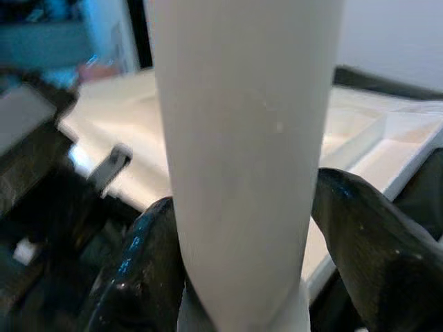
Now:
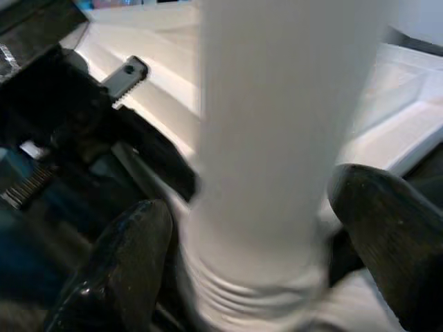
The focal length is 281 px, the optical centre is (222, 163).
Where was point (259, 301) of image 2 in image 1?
out of view
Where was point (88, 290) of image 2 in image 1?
on the gripper
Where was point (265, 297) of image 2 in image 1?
out of view
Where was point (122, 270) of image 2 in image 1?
on the gripper
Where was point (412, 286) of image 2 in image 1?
on the gripper
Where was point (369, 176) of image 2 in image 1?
on the gripper
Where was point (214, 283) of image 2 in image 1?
out of view
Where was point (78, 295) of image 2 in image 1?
on the gripper
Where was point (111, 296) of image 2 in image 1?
on the gripper
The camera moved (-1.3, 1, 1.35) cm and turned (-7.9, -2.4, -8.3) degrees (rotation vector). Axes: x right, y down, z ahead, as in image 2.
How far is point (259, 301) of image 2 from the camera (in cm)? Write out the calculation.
In image 1: out of view, so can't triangulate
Depth by eye: about 9.9 cm
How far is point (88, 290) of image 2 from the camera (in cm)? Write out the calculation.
In image 1: it moves with the camera, so can't triangulate
Depth by eye: about 5.4 cm
